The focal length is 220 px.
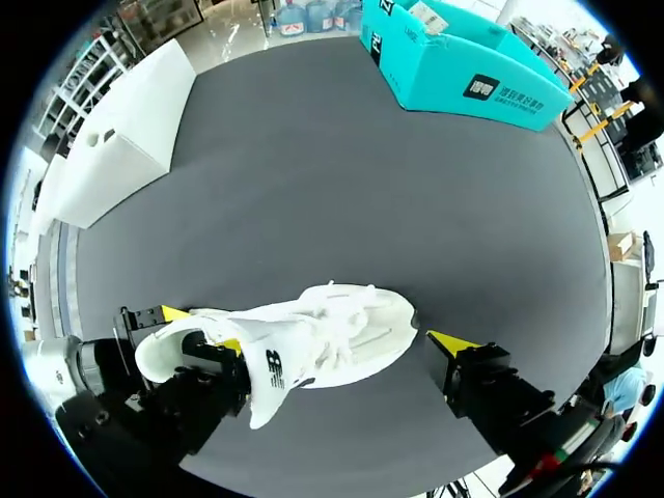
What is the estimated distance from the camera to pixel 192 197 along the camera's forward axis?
0.25 metres

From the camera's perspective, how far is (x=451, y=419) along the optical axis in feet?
0.75

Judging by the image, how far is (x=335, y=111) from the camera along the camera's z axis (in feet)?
0.92

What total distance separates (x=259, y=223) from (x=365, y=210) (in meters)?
0.13

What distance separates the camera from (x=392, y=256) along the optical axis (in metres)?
0.26

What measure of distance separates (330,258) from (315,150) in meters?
0.15

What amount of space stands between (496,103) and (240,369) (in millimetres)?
477

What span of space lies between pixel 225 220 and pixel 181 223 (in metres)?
0.08

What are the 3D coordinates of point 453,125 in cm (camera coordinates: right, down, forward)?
(18.0, -22.1, 29.0)

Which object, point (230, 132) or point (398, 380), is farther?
point (230, 132)

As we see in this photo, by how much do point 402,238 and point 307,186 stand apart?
0.439 ft

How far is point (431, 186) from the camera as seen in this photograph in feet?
0.89

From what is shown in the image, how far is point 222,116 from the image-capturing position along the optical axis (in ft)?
0.89

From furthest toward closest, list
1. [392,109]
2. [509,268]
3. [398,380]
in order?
[392,109], [509,268], [398,380]

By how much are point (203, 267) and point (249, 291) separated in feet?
0.25

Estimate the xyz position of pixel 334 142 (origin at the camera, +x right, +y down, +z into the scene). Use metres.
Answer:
(-0.018, -0.155, 0.271)

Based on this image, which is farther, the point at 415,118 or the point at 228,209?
the point at 415,118

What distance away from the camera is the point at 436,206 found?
26.7cm

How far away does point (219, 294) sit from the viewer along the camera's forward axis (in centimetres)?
24.0

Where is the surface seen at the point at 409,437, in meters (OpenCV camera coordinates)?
(0.089, 0.263, 0.223)

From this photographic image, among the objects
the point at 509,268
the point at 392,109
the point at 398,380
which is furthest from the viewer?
the point at 392,109

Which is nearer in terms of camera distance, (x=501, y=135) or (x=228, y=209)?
(x=228, y=209)

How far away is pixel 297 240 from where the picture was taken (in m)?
0.25
